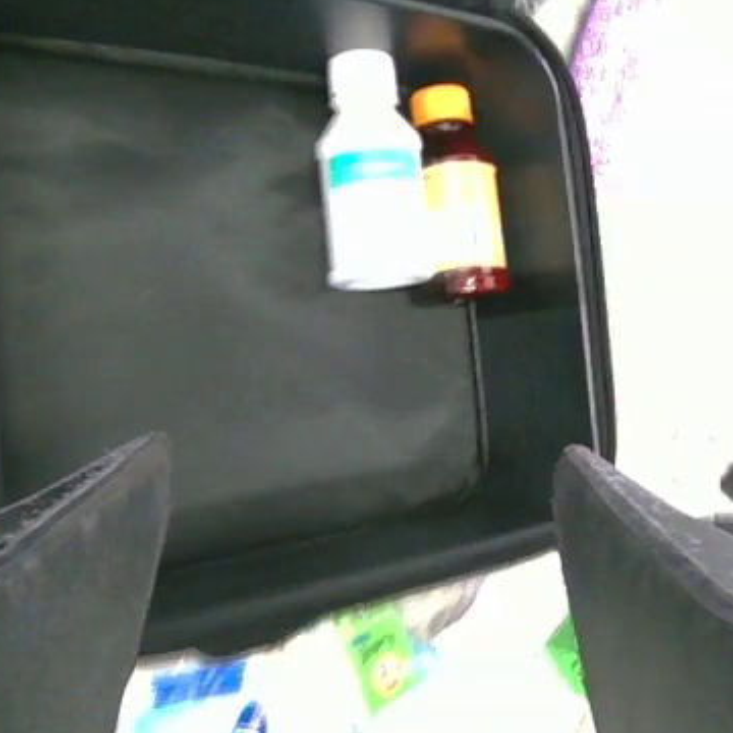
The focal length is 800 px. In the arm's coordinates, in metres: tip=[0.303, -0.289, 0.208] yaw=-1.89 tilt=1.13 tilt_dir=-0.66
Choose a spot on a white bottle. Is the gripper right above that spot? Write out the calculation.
White bottle: pixel (369, 149)
Spot straight below the gripper: (89, 464)
Error right in the picture ≈ 0.096 m
Error up in the picture ≈ 0.135 m
Picture right, in the arm's axes = (cos(yaw), sin(yaw)) = (cos(-1.89), sin(-1.89)) = (-0.314, -0.949)
Picture up, in the arm's axes = (-sin(yaw), cos(yaw)) = (0.949, -0.314)
Move = error right · picture right + error up · picture up = 0.096 · (-0.314, -0.949) + 0.135 · (0.949, -0.314) = (0.098, -0.133) m
New position = tip + move = (0.303, -0.289) + (0.098, -0.133) = (0.401, -0.422) m
Length of the move = √(0.098² + (-0.133)²) = 0.165 m
Lined up (within 0.02 m)? 0.165 ≥ 0.02, so no
